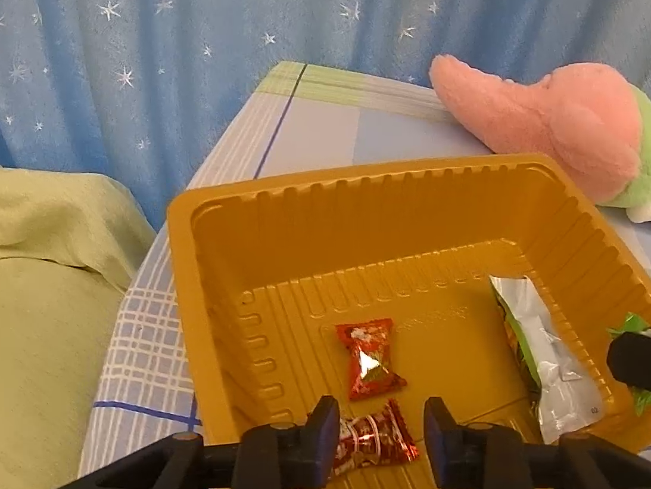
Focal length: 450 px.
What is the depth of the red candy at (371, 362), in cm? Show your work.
Real size ≈ 4.1 cm
Edges: (364, 323), (378, 394)
Size in pixels = √((378 - 364)² + (394 - 323)²) = 72 px
Depth = focal length × real size / size in pixels = 450 × 4.1 / 72 = 25.6 cm
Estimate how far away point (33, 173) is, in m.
0.528
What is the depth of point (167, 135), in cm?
62.5
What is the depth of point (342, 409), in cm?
23.6
